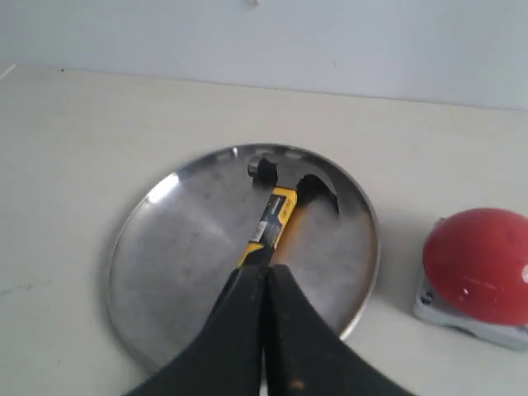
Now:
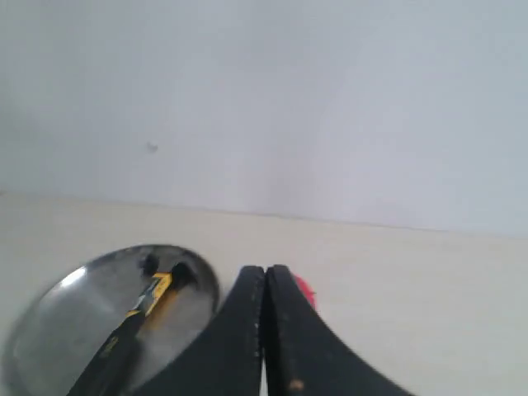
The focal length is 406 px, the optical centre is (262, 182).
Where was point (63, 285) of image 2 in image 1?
[152, 198]
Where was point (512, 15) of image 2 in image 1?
out of view
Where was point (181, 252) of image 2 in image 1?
[303, 156]
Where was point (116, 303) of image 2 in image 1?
[227, 223]
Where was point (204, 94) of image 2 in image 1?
out of view
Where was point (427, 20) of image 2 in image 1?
out of view
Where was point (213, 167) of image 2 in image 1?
[350, 23]
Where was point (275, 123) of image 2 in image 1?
out of view
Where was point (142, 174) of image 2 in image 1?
[238, 38]
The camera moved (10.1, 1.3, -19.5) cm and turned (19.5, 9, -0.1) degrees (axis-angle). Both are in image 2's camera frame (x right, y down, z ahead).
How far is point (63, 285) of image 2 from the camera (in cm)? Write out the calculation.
Match in image 1: (152, 198)
Lens distortion: small
Without the rotation = (152, 198) rotated by (-19.5, -9, 0.1) degrees = (67, 350)
Parallax in y = 350 - 285 = 65 px
Pixels from centre = 350 - 182 = 168 px
Depth = (focal length * move down - pixels from centre * move ahead) / parallax = (406 * 1.3 - 168 * (-19.5)) / 65 = (527.8 - (-3276)) / 65 = 3803.8 / 65 = 58.5 cm
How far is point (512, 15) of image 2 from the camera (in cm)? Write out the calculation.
Match in image 1: out of view, so can't triangulate
Depth by eye ≈ 42.3 cm
